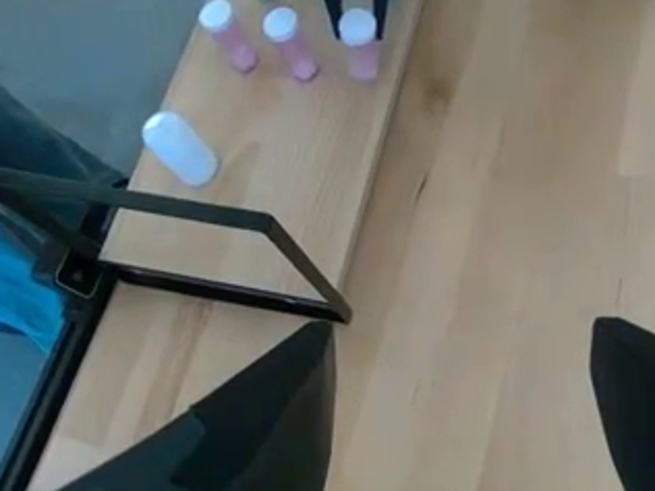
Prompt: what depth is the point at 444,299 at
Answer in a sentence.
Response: It's 498 mm away.

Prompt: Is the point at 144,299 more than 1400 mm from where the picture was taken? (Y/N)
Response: N.

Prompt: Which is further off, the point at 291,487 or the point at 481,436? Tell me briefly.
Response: The point at 481,436, by depth.

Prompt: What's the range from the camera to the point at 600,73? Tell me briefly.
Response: Maybe 530 mm.

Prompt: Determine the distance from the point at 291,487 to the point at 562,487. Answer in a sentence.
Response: My estimate is 403 mm.

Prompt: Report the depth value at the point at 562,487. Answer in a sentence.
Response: The camera is 425 mm from the point at 562,487.

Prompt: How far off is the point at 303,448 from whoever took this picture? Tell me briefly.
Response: 84 mm from the camera.

